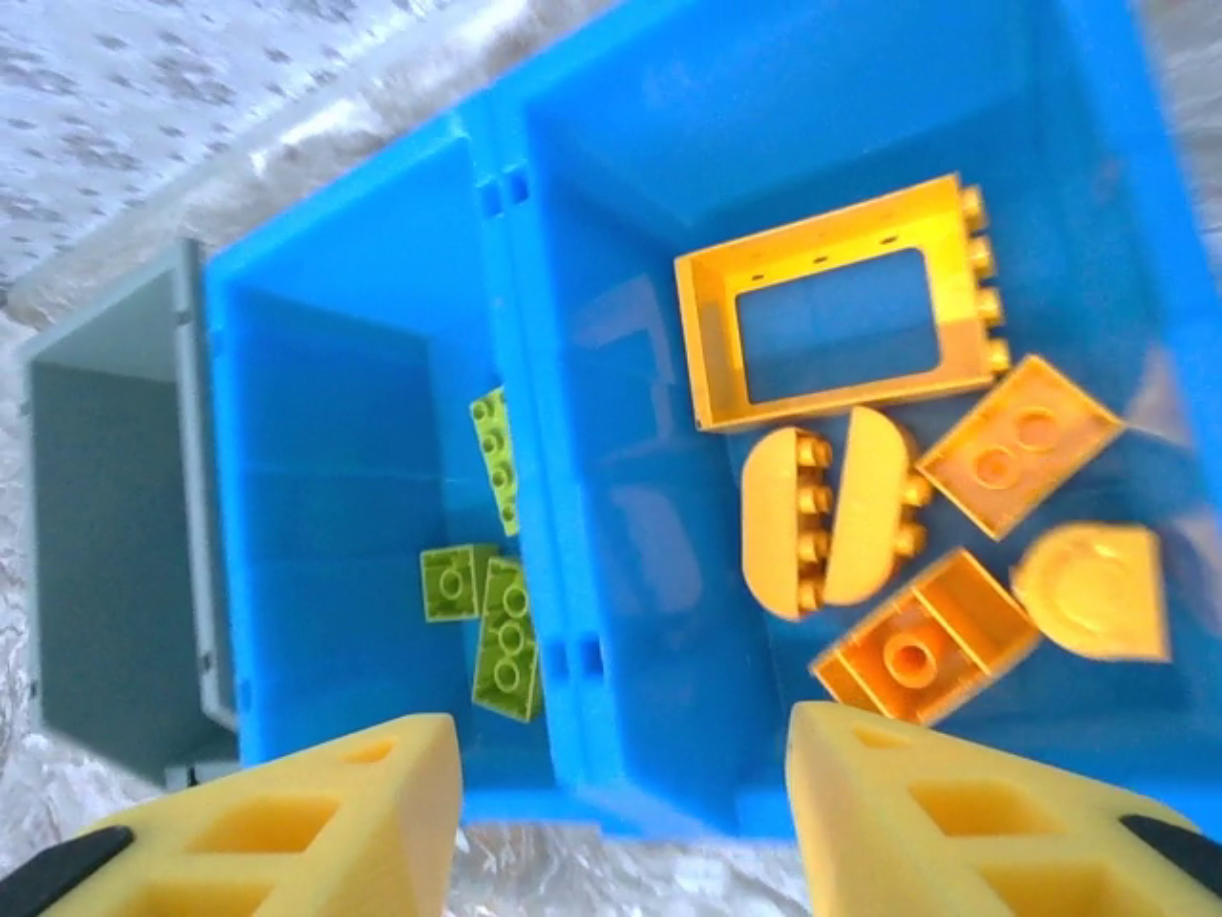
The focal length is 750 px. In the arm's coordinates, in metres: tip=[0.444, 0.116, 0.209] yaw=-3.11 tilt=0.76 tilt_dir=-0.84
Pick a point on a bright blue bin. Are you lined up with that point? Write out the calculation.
Bright blue bin: at (503, 249)
Where the gripper would land, going straight down: (888, 623)
Error right in the picture ≈ -0.086 m
Error up in the picture ≈ 0.111 m
Picture right, in the arm's axes = (cos(yaw), sin(yaw)) = (cos(-3.11), sin(-3.11)) = (-1.000, -0.032)
Picture up, in the arm's axes = (-sin(yaw), cos(yaw)) = (0.032, -1.000)
Move = error right * picture right + error up * picture up = -0.086 * (-1.000, -0.032) + 0.111 * (0.032, -1.000) = (0.090, -0.108) m
Target = tip + move = (0.444, 0.116) + (0.090, -0.108) = (0.534, 0.008) m
Length of the move = sqrt(0.090^2 + (-0.108)^2) = 0.141 m
Lined up (within 0.02 m)? 0.141 >= 0.02, so no
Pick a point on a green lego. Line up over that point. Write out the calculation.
Green lego: at (506, 658)
Where the gripper would land, going straight down: (888, 623)
Error right in the picture ≈ -0.164 m
Error up in the picture ≈ -0.023 m
Picture right, in the arm's axes = (cos(yaw), sin(yaw)) = (cos(-3.11), sin(-3.11)) = (-1.000, -0.032)
Picture up, in the arm's axes = (-sin(yaw), cos(yaw)) = (0.032, -1.000)
Move = error right * picture right + error up * picture up = -0.164 * (-1.000, -0.032) + (-0.023) * (0.032, -1.000) = (0.163, 0.028) m
Target = tip + move = (0.444, 0.116) + (0.163, 0.028) = (0.607, 0.144) m
Length of the move = sqrt(0.163^2 + 0.028^2) = 0.165 m
Already lined up (within 0.02 m)? 0.165 >= 0.02, so no
